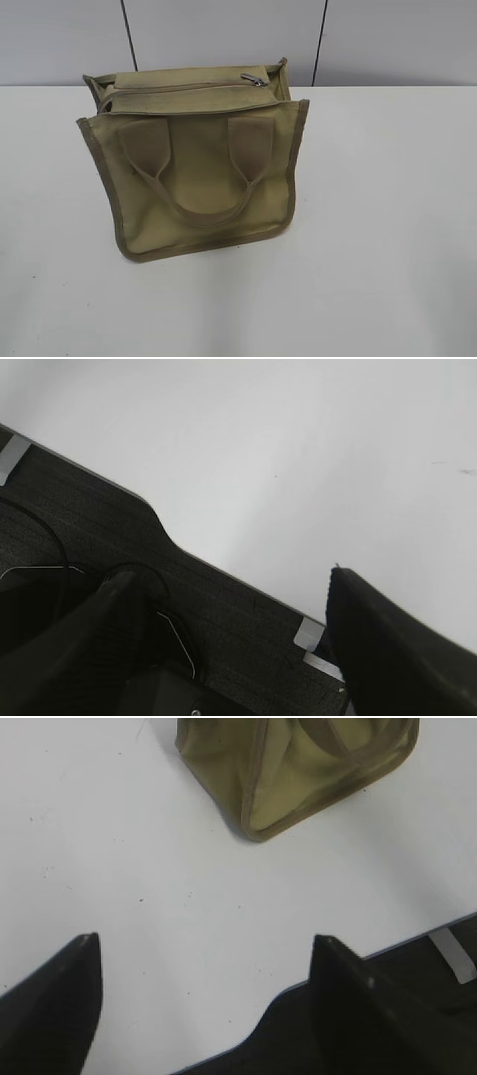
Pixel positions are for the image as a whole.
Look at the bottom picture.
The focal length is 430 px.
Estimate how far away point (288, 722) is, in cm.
33.6
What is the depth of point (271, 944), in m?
0.356
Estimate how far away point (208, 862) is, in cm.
39.8
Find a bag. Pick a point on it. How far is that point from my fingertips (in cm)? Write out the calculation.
Where the fingertips would meet: at (204, 963), depth ≈ 12.0 cm
Bag: at (320, 750), depth ≈ 37.7 cm
Ahead = object depth - fingertip depth = 37.7 - 12.0 = 25.7 cm
Right of the fingertips ≈ 10.6 cm
Down from the fingertips ≈ -11.8 cm
Distance = √(ahead² + right² + down²) = √(25.7² + 10.6² + (-11.8)²) = 30.2 cm
